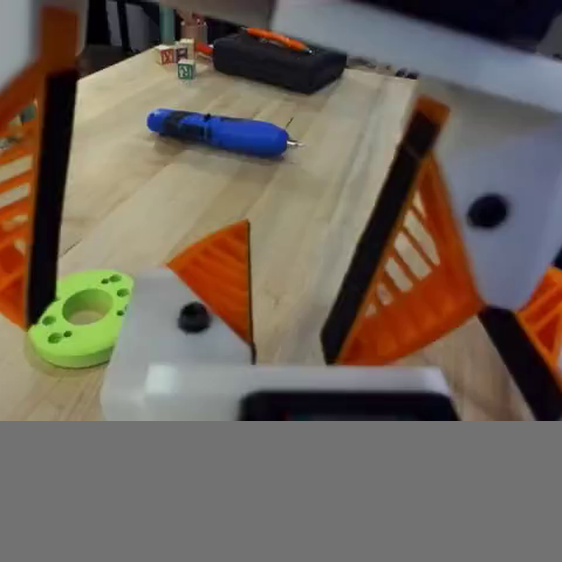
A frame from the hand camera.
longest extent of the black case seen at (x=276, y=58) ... 25.9 cm
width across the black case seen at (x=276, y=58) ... 7.3 cm
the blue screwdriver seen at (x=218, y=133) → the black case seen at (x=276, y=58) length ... 29.9 cm
